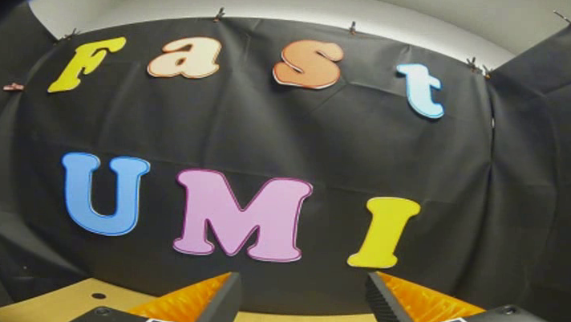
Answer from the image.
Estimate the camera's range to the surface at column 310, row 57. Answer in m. 0.747
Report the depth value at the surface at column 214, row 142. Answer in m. 0.704
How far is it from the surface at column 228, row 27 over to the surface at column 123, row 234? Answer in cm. 85.1
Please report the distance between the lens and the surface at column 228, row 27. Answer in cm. 78.5
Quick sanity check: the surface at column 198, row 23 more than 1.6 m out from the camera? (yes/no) No.
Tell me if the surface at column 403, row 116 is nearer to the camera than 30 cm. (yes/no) No.
